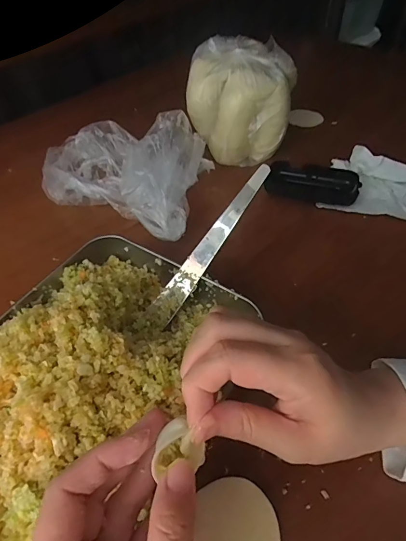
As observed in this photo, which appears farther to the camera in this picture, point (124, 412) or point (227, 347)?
point (124, 412)

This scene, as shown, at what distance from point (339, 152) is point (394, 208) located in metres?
0.18

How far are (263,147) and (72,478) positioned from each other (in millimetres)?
450

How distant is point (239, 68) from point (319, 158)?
0.683 ft

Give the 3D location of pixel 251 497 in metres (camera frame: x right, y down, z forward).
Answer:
(0.034, 0.156, 0.258)

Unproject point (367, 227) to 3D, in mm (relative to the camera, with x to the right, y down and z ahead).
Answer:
(187, -49, 429)

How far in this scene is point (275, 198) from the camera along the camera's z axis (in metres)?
0.47

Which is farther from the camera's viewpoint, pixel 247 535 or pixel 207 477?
pixel 207 477

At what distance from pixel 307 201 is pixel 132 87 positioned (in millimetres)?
551

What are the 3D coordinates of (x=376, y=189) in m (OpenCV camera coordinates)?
(0.218, -0.101, 0.472)

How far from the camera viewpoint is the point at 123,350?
0.899 ft

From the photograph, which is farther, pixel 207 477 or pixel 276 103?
pixel 276 103

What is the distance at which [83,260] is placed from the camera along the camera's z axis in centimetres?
36.3

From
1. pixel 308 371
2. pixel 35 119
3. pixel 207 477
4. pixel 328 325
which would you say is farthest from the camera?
pixel 35 119

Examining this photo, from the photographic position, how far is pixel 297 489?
0.27 m

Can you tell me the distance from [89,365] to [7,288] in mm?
205

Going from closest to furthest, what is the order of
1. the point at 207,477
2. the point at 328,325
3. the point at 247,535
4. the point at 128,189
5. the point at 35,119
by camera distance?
the point at 247,535 → the point at 207,477 → the point at 328,325 → the point at 128,189 → the point at 35,119

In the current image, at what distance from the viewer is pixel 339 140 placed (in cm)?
59.1

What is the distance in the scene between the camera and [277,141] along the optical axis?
50.6cm

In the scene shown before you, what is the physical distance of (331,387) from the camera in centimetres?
19.5

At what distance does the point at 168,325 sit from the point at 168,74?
700 millimetres

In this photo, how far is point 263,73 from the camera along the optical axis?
1.510 feet

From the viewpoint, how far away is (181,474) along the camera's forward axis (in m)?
0.18
